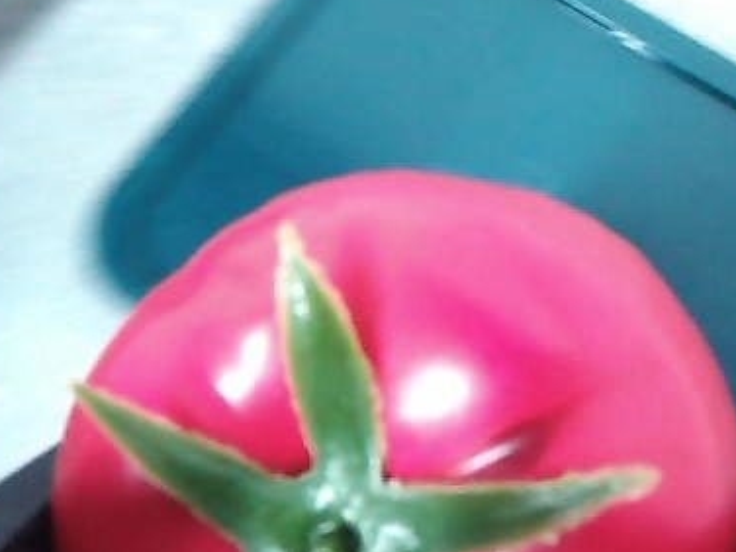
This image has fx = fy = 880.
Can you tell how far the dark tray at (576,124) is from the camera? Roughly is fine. 258 mm
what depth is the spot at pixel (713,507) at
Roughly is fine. 83 mm
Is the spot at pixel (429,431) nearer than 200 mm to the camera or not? yep
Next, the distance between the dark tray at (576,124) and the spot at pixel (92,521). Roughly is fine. 204 mm
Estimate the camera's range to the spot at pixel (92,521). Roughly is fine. 87 mm
